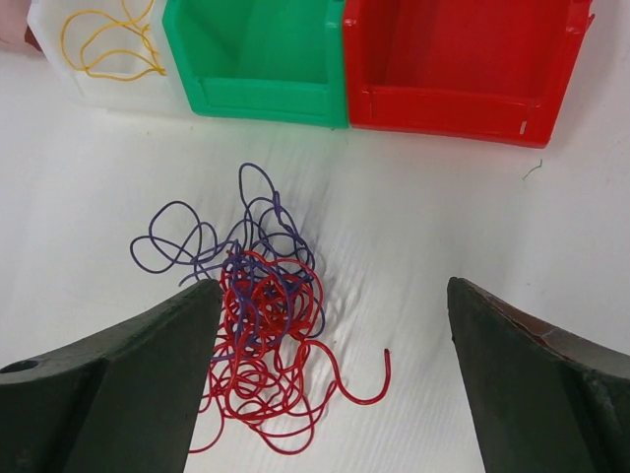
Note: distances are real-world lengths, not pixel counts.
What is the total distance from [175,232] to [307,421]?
0.175 metres

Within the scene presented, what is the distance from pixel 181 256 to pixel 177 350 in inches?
9.41

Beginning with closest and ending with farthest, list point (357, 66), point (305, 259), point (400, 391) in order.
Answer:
point (357, 66) < point (400, 391) < point (305, 259)

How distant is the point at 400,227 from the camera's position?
11.19 inches

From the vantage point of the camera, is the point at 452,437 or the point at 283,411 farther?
the point at 283,411

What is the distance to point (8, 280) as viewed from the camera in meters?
0.395

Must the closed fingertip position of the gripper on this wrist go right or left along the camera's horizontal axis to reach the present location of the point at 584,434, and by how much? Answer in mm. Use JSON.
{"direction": "right", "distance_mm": 37}

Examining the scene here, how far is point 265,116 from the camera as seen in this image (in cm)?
29.6

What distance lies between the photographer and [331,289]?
0.294 metres

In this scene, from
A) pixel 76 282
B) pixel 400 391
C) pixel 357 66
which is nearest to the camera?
pixel 357 66

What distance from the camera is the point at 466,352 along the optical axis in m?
0.125

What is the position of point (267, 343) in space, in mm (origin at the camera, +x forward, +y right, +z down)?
(274, -30, 68)

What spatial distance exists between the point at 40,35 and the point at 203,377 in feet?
1.048

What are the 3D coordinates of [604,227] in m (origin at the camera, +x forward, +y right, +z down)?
(0.243, 0.173, -0.006)

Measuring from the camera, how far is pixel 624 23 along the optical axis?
0.838 feet

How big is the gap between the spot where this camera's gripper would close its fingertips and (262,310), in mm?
129

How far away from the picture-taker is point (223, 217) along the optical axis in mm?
330

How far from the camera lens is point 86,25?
1.120 ft

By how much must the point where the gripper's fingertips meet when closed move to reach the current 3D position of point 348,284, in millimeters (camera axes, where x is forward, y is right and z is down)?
(141, 18, 15)

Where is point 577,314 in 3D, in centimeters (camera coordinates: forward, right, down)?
(24.2, 15.5, 4.6)

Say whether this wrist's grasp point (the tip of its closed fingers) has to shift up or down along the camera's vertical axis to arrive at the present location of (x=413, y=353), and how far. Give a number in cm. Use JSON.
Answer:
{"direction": "down", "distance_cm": 5.8}

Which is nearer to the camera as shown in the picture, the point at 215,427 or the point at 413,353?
the point at 413,353

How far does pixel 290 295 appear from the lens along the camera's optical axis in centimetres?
26.7

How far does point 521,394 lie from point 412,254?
19.4 centimetres

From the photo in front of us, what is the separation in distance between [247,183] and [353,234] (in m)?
0.093

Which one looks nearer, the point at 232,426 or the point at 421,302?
the point at 421,302

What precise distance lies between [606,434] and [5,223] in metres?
0.481
